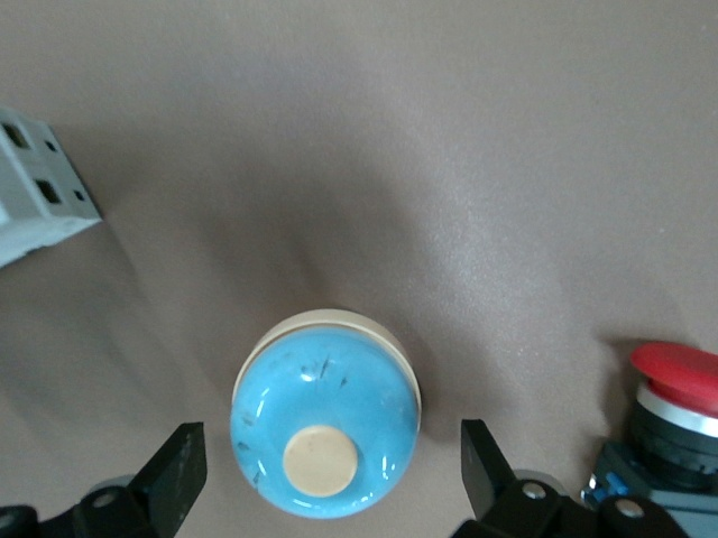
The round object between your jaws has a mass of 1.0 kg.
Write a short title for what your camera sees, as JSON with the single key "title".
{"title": "Blue dome and red button on a grey surface"}
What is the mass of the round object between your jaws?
The round object has a mass of 1.0 kg.
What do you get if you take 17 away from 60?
Forty-three
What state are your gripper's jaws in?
Open and empty
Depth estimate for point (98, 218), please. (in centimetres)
14.5
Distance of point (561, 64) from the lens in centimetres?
14.0
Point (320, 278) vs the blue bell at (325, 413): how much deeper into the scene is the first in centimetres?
3.3
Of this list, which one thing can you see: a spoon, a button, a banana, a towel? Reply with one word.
Button
